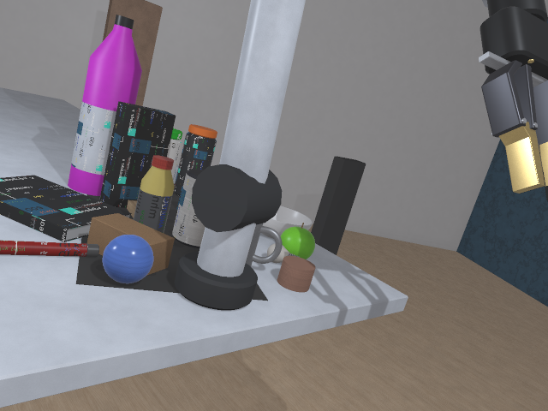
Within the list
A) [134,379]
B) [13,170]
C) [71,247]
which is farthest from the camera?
[134,379]

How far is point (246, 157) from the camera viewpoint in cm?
49.9

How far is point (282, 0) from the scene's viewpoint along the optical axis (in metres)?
0.467

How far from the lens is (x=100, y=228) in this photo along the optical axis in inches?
22.54

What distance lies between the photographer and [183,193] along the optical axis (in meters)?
0.686

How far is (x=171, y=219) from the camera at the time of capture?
793mm

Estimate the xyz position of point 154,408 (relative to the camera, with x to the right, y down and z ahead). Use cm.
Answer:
(-31.7, 54.0, 119.1)

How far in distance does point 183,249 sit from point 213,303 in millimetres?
177

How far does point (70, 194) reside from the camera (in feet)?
2.346

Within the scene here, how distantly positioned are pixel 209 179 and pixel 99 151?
368 mm

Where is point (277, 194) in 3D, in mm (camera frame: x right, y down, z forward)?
(5, -13, 547)

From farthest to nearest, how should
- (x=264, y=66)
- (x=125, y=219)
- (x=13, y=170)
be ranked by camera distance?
(x=13, y=170) > (x=125, y=219) > (x=264, y=66)

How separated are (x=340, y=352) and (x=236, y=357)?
44.9cm

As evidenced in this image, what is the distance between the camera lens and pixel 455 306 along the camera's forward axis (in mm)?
2631

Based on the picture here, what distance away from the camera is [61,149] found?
42.23 inches

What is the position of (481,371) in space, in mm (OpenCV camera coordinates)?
(889, 709, 1921)

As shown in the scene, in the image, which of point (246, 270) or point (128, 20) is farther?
point (128, 20)

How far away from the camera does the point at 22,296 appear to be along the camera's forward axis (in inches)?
17.40

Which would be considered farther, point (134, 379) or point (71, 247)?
point (134, 379)

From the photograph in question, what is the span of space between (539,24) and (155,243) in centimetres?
46.8

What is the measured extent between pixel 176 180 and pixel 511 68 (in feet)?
2.290

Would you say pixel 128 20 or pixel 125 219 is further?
pixel 128 20

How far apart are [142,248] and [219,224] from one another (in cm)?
9.2
